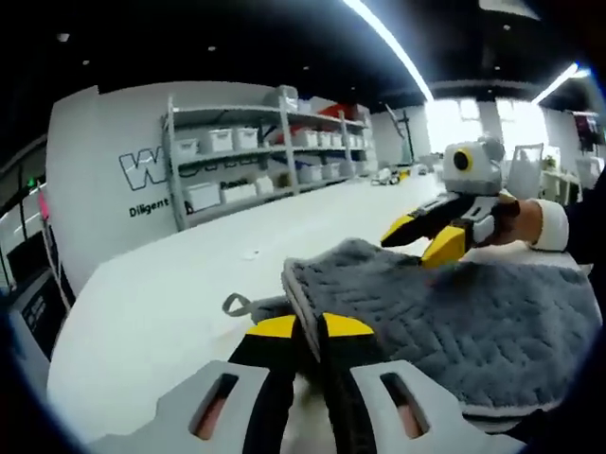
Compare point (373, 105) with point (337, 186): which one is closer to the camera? Point (337, 186)
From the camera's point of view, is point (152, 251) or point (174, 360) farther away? Point (152, 251)
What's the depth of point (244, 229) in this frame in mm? 599mm
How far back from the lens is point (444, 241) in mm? 136mm
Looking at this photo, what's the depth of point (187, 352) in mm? 144mm
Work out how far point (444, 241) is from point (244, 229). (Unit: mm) 553mm
